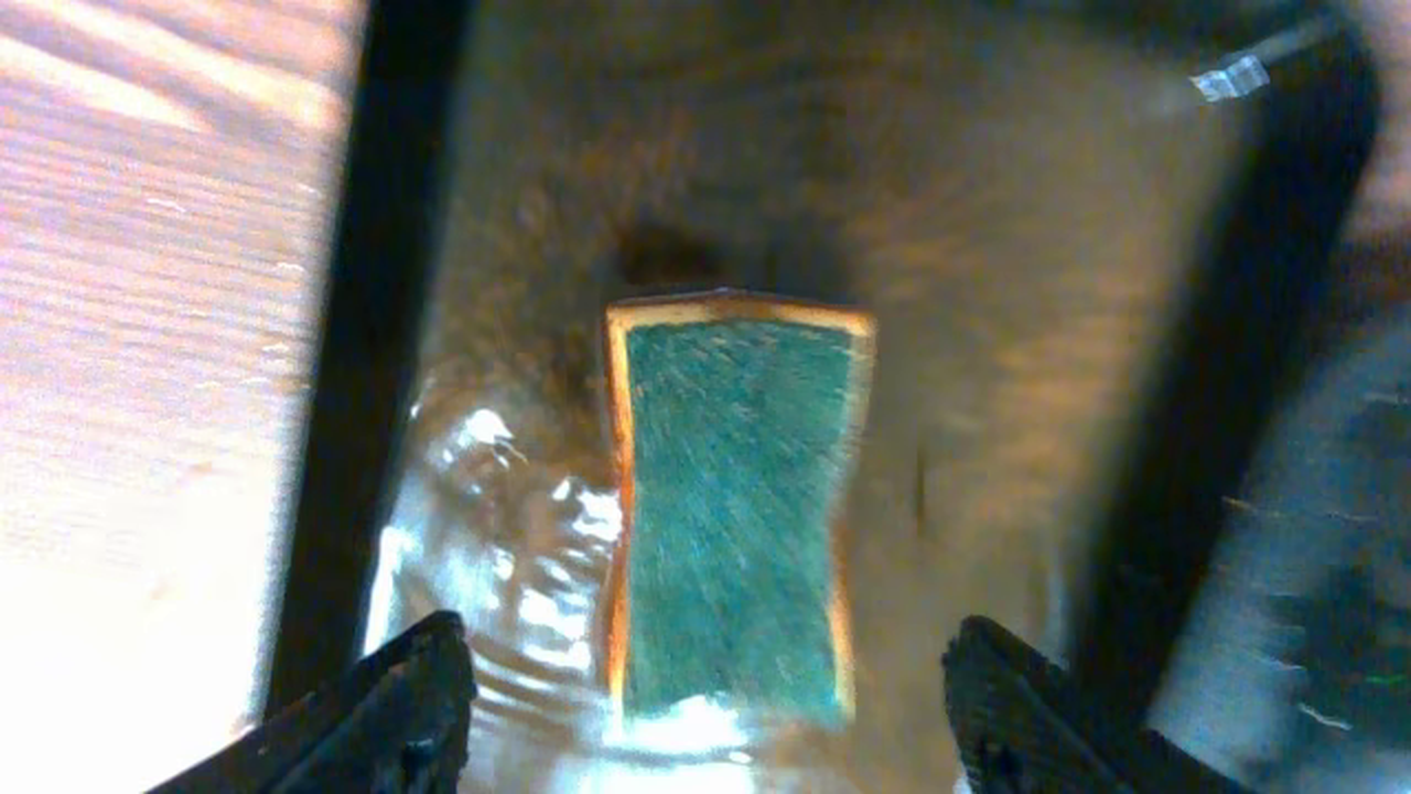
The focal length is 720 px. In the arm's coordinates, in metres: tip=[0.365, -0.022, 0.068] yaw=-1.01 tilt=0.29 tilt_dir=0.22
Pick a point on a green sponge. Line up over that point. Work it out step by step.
Green sponge: at (733, 497)
Spot straight below the gripper: (682, 517)
Offset right in the image ≈ 0.010 m
Offset up in the image ≈ 0.003 m
Image right, in the arm's axes = (cos(yaw), sin(yaw)) = (cos(-1.01), sin(-1.01)) = (0.532, -0.847)
Image up, in the arm's axes = (-sin(yaw), cos(yaw)) = (0.847, 0.532)
Move = offset right * image right + offset up * image up = 0.010 * (0.532, -0.847) + 0.003 * (0.847, 0.532) = (0.008, -0.007) m
Target = tip + move = (0.365, -0.022) + (0.008, -0.007) = (0.373, -0.029) m
Distance to move = sqrt(0.008^2 + (-0.007)^2) = 0.011 m
Lined up before the move (within 0.02 m)? 0.011 < 0.02, so yes
